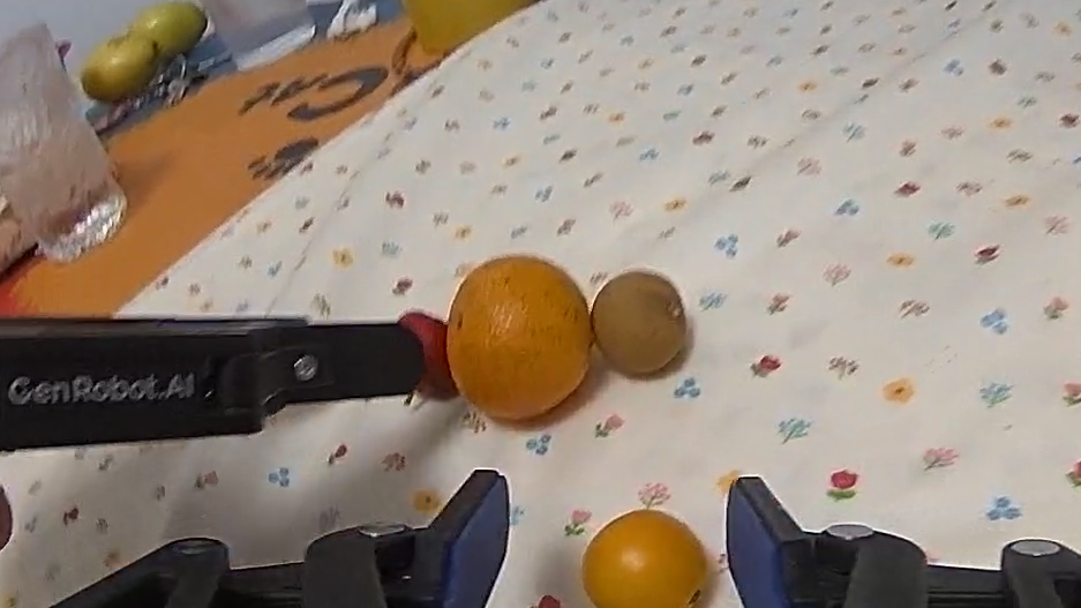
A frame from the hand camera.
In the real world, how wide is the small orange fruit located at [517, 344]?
3.8 cm.
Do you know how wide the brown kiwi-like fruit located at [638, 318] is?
2.4 cm.
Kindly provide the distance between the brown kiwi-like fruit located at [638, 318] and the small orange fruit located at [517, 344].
3.4 cm.
